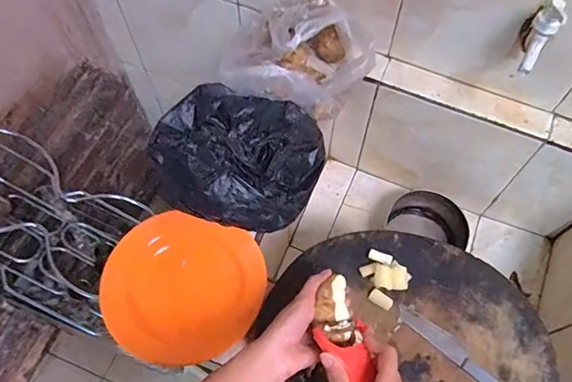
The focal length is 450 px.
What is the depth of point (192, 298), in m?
0.596
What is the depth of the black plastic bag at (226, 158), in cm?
63.4
